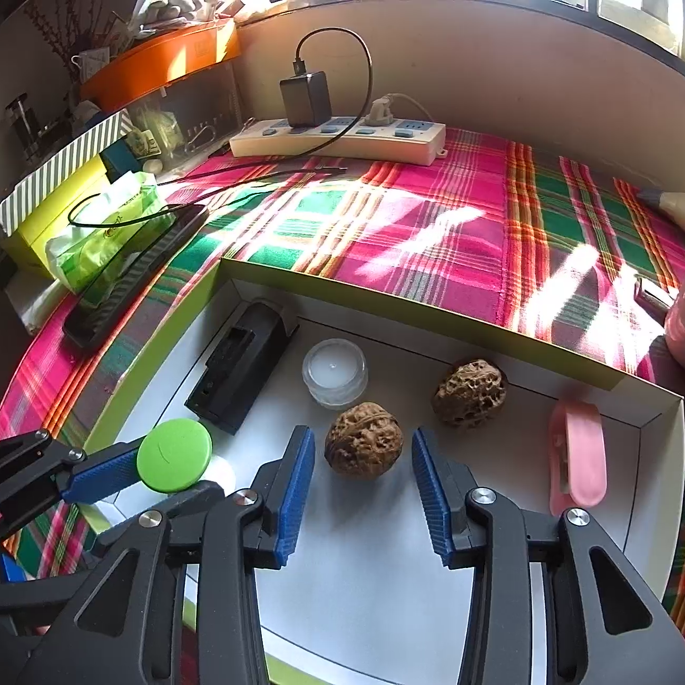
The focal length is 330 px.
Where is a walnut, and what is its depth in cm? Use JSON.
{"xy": [363, 443], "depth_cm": 10.9}
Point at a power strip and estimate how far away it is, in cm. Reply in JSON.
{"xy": [410, 141], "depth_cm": 25.1}
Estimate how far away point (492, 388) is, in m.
0.112
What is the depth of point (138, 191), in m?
0.233
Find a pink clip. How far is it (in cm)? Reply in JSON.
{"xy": [577, 448], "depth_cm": 9.7}
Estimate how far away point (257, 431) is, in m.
0.139
